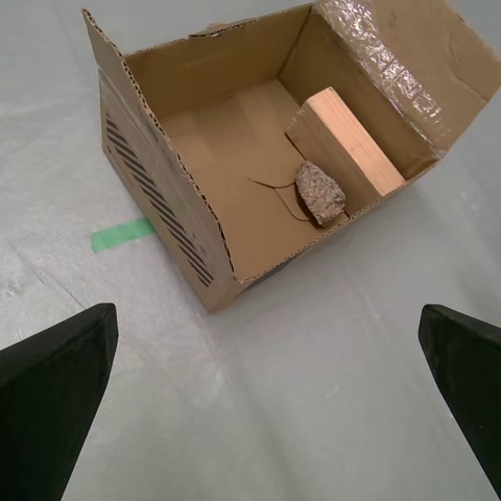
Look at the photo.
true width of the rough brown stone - 4 centimetres
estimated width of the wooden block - 6 centimetres
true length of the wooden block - 12 centimetres
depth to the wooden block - 42 centimetres
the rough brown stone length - 7 centimetres
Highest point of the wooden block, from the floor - 7 centimetres
